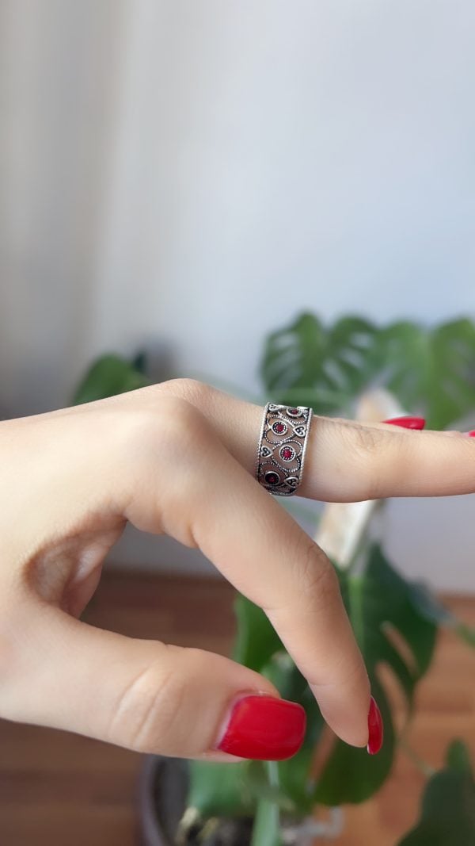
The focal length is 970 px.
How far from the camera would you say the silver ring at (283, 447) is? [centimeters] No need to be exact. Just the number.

20

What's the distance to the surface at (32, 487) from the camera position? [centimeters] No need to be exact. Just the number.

18

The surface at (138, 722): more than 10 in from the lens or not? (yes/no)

No.

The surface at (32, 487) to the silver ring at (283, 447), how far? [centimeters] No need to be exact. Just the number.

5

